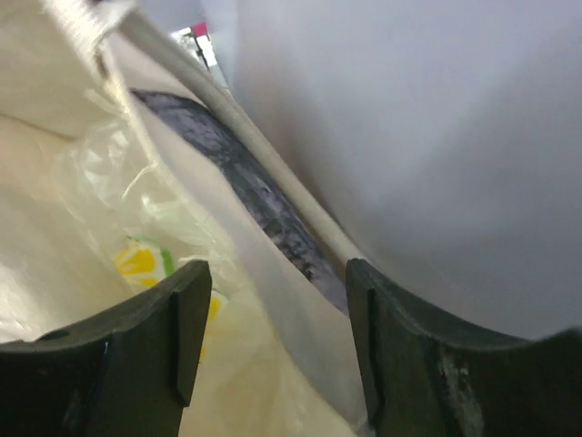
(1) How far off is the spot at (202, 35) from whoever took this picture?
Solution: 45.7 cm.
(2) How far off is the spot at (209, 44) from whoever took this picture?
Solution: 45.5 cm.
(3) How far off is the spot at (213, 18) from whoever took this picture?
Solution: 40.1 cm.
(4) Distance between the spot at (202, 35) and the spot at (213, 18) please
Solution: 6.2 cm.
